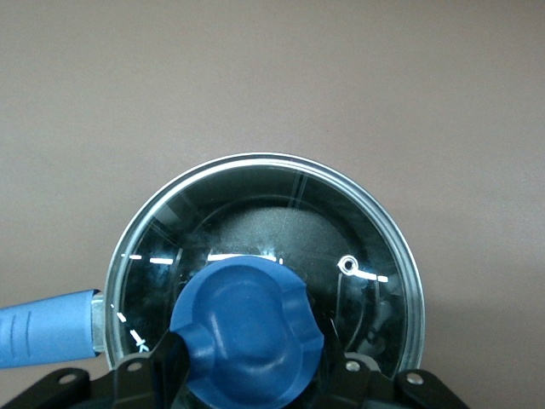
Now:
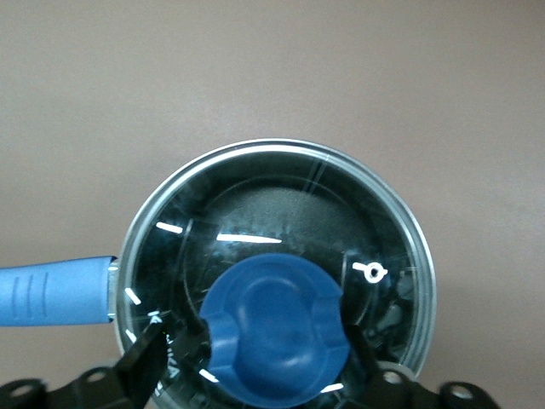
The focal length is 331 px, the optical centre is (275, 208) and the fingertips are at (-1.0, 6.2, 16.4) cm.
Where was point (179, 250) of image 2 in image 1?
[169, 278]
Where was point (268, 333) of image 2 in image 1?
[241, 339]
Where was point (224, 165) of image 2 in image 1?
[201, 186]
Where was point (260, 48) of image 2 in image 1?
[226, 82]
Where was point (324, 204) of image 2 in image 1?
[308, 218]
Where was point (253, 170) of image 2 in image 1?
[234, 192]
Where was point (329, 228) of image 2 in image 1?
[314, 241]
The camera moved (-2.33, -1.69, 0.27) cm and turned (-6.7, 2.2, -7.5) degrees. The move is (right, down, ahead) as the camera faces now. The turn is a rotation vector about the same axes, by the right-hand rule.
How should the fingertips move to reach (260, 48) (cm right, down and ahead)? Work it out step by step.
Same point in image 1: (226, 82)
Lens distortion: small
Without the rotation = (226, 82) rotated by (6.7, -2.2, 7.5) degrees = (230, 28)
Parallax in x = 230 - 260 = -30 px
Pixels from centre = 230 - 275 = -45 px
Depth = (focal length × move right - pixels from centre × move ahead) / parallax = (331 × (-2.33) - (-45) × 0.27) / (-30) = (-771.23 - (-12.15)) / (-30) = -759.08 / (-30) = 25.3 cm
Right of the camera = (x - centre x) × depth / focal length = (260 - 275) × 25.3 / 331 = -1.1 cm
Down from the camera = (y - centre y) × depth / focal length = (48 - 208) × 25.3 / 331 = -12.2 cm
Offset = (right, down, depth) - fingertips = (-1.1, -12.2, 25.3) - (-1.0, 6.2, 16.4) = (-0.1, -18.4, 8.9) cm
Would the fingertips close on that exact spot? no
